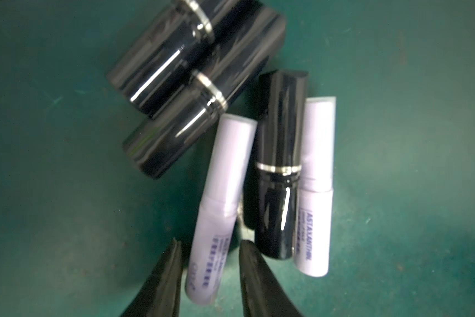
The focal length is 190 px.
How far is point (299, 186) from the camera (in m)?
0.089
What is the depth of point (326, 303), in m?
0.120
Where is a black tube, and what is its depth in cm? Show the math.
Position in the image: (163, 136)
Edges: (191, 74), (227, 107)
Apparent size = sqrt((227 - 191)^2 + (107 - 74)^2) = 49 px
Actual size ≈ 1.7 cm
Distance = focal length * actual size / apparent size = 190 * 1.7 / 49 = 6.6 cm
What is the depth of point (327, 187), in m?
0.088
